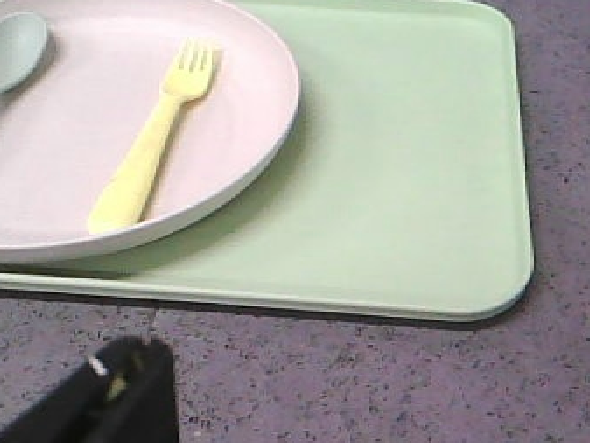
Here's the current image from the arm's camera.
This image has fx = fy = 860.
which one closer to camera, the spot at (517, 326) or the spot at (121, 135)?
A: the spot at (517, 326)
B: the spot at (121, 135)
A: the spot at (517, 326)
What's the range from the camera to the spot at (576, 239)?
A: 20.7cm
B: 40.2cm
B: 40.2cm
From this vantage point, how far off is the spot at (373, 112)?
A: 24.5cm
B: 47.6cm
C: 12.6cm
B: 47.6cm
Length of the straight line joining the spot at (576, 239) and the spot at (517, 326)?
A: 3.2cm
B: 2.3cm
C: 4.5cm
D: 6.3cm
D: 6.3cm
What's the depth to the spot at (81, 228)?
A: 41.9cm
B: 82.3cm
A: 41.9cm
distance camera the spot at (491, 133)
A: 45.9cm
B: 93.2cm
A: 45.9cm
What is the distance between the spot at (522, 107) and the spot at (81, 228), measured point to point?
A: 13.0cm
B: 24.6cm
B: 24.6cm
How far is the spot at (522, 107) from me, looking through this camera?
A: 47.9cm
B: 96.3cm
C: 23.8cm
A: 47.9cm
